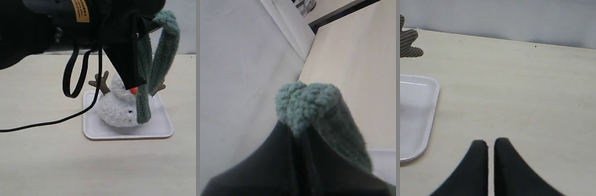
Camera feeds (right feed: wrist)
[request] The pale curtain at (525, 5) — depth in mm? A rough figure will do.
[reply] 662mm.
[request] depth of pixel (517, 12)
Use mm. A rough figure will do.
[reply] 672mm.
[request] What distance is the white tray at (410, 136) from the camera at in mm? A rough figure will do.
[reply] 377mm.
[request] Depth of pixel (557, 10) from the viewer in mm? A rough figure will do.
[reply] 674mm.
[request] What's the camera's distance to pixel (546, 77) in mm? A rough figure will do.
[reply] 582mm.
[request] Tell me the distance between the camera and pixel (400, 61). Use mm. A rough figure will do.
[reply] 538mm.
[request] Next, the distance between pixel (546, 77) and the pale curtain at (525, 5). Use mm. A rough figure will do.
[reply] 197mm.
